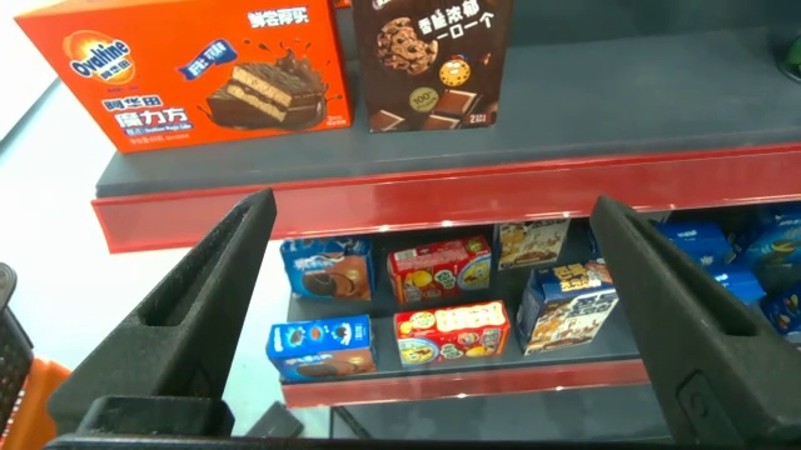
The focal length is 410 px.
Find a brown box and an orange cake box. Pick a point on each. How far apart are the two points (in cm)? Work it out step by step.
Brown box: pixel (432, 41), depth: about 15.9 cm
Orange cake box: pixel (190, 73), depth: about 17.1 cm
Difference in the image plane: about 10.0 cm
Depth difference = 17.1 - 15.9 = 1.2 cm
Total distance = sqrt(difference in the image plane^2 + depth difference^2) = sqrt(10.0^2 + 1.2^2) = 10.1 cm
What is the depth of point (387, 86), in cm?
17.4
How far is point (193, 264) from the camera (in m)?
0.093
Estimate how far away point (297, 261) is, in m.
0.436
